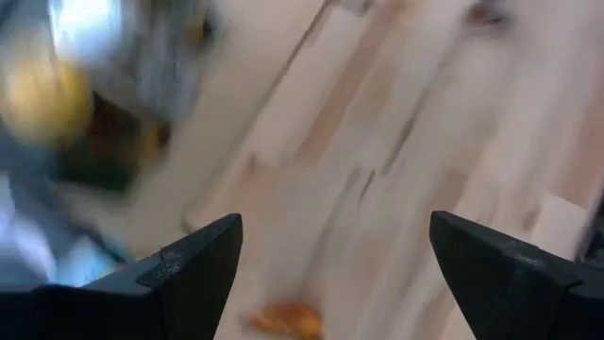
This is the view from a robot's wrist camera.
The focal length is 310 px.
[request] Between the surface at <411, 216> and the packet at pixel <283, 319>, how far is it?
[reply] 20.3 cm
[request] The surface at <411, 83> is how far from the camera?
[reply] 41.9 cm
[request] What's the distance to the packet at pixel <283, 319> from the camera position?
[reply] 37.4 cm
